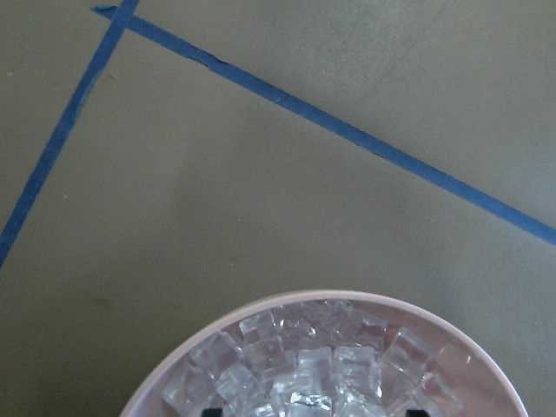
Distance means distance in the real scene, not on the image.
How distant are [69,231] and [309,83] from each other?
0.186 metres

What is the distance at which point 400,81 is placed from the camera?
0.275 m

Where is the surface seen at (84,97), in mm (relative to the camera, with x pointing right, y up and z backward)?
(-126, 71, -260)

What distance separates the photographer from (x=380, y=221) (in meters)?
0.275

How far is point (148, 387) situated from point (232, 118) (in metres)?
0.169

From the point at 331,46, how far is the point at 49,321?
0.260 m

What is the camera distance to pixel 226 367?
0.215m

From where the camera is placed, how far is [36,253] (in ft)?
0.850

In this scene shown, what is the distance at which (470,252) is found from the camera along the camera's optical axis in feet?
0.919

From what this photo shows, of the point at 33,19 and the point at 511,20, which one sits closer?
the point at 33,19

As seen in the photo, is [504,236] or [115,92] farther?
[504,236]

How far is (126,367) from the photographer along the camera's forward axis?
264mm

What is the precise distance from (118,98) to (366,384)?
0.230 meters

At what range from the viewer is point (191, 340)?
0.556ft

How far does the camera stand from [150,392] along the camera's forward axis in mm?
181

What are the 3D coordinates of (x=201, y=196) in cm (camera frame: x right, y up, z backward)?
(-5.1, 0.7, -26.6)

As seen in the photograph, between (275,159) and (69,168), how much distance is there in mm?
134

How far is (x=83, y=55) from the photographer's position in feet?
0.853

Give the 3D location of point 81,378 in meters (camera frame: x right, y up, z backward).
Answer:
(-0.129, -0.112, -0.261)

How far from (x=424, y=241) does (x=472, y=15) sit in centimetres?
16.1
